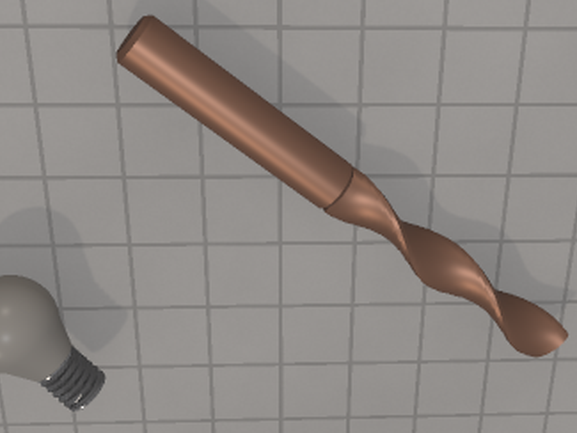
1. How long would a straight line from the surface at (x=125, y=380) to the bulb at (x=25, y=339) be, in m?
0.039 m
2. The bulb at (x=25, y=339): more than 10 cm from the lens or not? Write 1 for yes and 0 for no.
1
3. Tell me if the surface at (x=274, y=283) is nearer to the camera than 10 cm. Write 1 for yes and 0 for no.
0
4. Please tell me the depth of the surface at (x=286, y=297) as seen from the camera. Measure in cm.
24.7 cm
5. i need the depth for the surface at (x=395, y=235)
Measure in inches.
8.9 in
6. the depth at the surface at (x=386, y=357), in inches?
10.1 in
